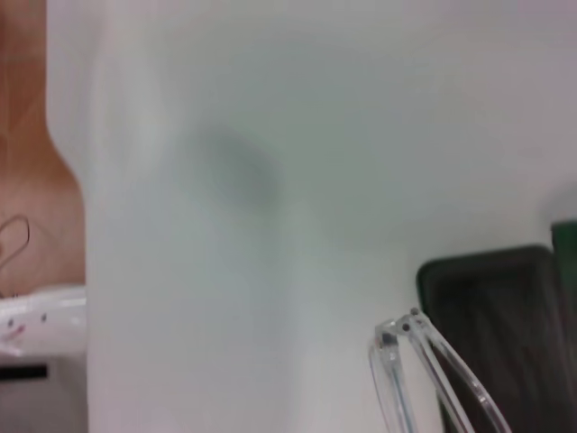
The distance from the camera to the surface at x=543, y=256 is 26.7 centimeters.
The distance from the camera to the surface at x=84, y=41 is 33.6 centimeters.
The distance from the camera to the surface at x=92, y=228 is 30.9 centimeters.
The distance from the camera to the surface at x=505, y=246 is 27.5 centimeters.
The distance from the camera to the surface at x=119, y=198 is 31.1 centimeters.
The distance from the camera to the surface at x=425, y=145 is 29.1 centimeters.
